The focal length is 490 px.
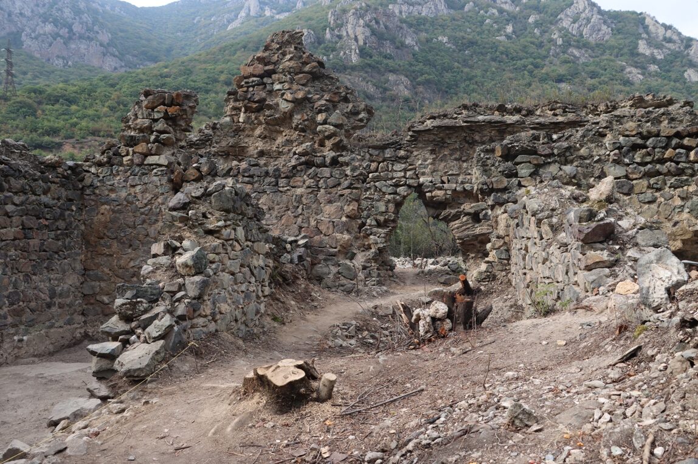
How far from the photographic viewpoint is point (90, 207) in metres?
8.52

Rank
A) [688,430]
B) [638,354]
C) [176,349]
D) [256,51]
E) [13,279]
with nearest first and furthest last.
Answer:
[688,430], [638,354], [176,349], [13,279], [256,51]

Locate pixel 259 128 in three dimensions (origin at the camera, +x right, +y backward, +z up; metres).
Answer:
(-2.21, -12.03, 2.54)

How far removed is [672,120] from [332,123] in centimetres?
683

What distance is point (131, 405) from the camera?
3969 mm

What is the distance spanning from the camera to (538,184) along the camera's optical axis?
7.61 metres

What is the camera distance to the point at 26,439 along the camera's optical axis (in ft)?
12.3

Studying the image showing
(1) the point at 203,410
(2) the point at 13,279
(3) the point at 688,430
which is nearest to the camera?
(3) the point at 688,430

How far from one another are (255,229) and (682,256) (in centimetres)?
598

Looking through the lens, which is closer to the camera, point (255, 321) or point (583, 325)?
point (583, 325)

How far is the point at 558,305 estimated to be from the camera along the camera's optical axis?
5.36 metres

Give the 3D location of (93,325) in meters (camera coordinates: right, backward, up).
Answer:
(-4.26, -8.16, -1.56)

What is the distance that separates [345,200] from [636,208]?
6049 millimetres

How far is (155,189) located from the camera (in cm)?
866

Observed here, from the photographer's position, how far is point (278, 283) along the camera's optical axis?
304 inches

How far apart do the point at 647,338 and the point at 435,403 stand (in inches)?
51.6

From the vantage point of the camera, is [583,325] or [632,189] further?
[632,189]

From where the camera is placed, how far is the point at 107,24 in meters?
56.1

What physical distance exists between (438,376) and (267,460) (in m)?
1.47

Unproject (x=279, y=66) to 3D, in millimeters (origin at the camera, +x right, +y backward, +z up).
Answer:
(-1691, -11977, 4059)

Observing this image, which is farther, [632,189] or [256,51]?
[256,51]

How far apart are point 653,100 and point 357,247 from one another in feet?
27.4

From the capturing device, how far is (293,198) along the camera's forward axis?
11344 mm
